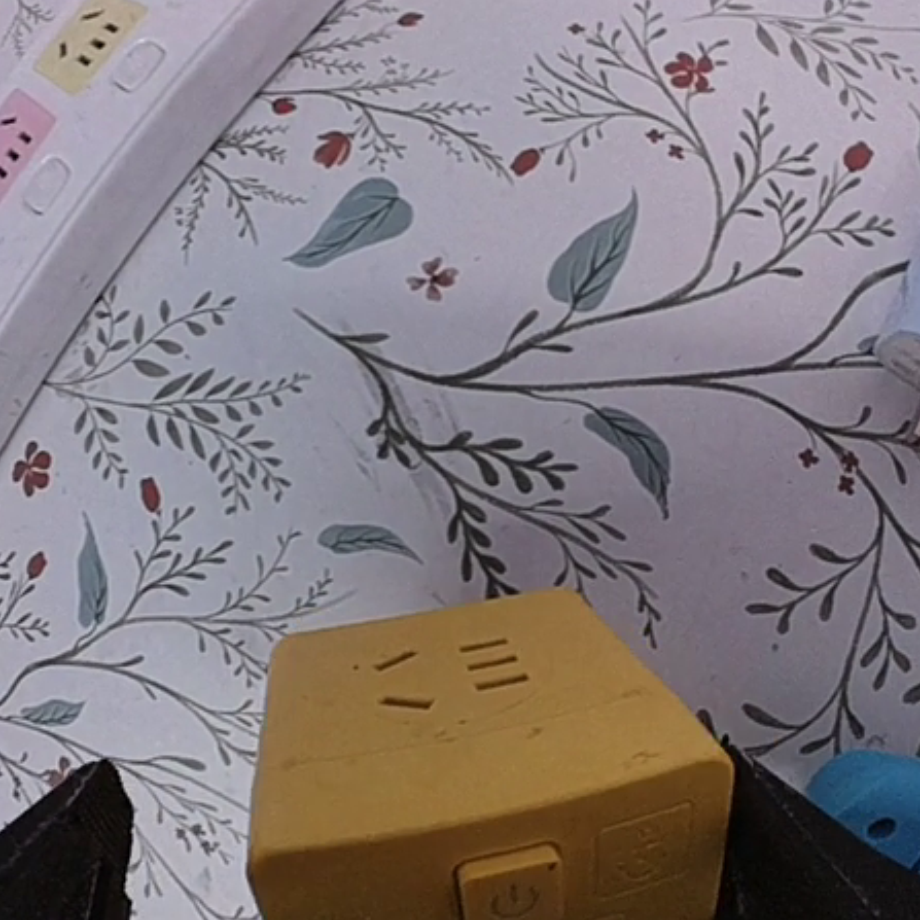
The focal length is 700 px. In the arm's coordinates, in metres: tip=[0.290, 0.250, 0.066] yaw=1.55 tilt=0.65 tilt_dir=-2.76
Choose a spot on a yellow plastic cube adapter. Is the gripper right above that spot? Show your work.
Yellow plastic cube adapter: pixel (478, 774)
Spot straight below the gripper: (412, 804)
Error right in the picture ≈ 0.014 m
Error up in the picture ≈ 0.011 m
Picture right, in the arm's axes = (cos(yaw), sin(yaw)) = (cos(1.55), sin(1.55)) = (0.021, 1.000)
Picture up, in the arm's axes = (-sin(yaw), cos(yaw)) = (-1.000, 0.021)
Move = error right × picture right + error up × picture up = 0.014 × (0.021, 1.000) + 0.011 × (-1.000, 0.021) = (-0.011, 0.014) m
Target = tip + move = (0.290, 0.250) + (-0.011, 0.014) = (0.279, 0.264) m
Length of the move = √((-0.011)² + 0.014²) = 0.018 m
Lined up (within 0.02 m)? 0.018 < 0.02, so yes
